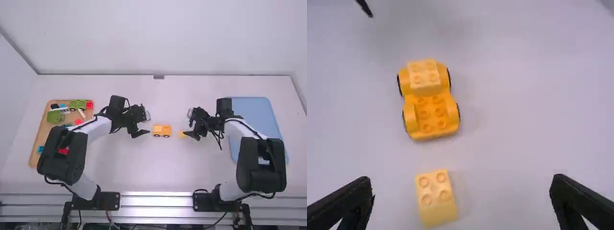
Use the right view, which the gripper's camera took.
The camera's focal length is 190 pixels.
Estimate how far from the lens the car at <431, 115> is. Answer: 19.9 cm
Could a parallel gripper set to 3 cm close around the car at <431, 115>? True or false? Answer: False
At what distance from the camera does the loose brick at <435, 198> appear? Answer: 16.8 cm
